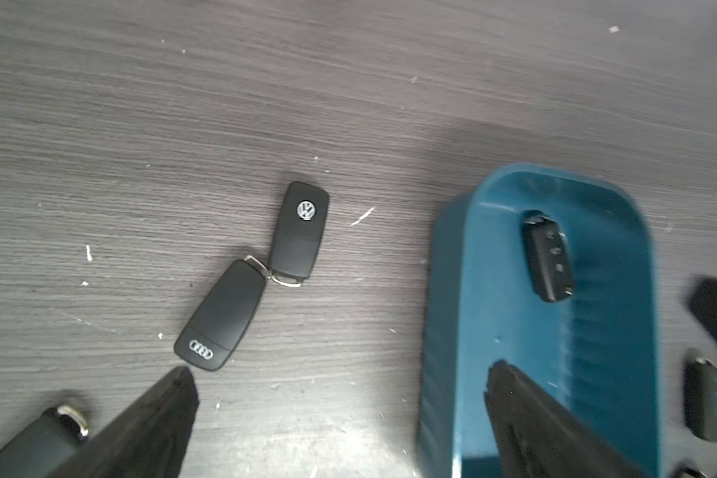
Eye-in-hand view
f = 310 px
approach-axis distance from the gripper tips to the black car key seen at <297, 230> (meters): 0.13
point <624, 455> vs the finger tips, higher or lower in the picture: lower
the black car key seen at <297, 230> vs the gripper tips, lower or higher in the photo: higher
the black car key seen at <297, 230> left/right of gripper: left
